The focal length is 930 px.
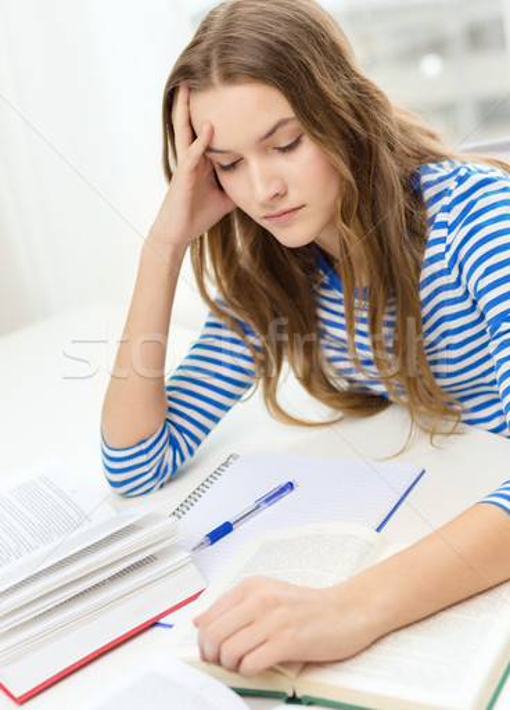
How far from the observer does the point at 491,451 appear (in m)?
1.02

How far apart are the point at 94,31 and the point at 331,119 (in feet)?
4.21

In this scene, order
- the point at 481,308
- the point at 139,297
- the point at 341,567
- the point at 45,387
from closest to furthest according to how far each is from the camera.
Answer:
the point at 341,567 < the point at 481,308 < the point at 139,297 < the point at 45,387

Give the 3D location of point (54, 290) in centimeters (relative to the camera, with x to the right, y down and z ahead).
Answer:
(-57, -18, 265)

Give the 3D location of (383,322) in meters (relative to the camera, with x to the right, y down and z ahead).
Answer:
(0.16, -0.04, 1.16)

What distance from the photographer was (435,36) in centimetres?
230

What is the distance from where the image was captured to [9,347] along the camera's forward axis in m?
1.78

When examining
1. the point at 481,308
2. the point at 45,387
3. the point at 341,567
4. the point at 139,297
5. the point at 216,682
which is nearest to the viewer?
the point at 216,682

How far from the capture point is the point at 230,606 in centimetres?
72

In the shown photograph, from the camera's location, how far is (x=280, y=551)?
86 centimetres

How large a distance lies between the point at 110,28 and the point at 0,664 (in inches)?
64.2

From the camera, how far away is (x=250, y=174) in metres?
1.02

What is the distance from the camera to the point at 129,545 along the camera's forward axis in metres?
0.86

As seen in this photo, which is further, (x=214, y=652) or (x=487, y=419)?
(x=487, y=419)

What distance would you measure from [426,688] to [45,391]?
101cm

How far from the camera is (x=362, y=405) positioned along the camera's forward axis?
1.21 m

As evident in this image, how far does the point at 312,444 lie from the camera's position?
115cm

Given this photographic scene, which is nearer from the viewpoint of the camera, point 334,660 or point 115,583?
point 334,660

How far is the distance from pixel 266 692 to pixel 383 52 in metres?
2.00

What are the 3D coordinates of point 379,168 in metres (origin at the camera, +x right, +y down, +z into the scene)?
(0.14, -0.21, 1.06)

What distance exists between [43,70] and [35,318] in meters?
0.73

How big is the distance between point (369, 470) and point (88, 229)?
1610 millimetres

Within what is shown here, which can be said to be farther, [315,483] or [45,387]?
[45,387]
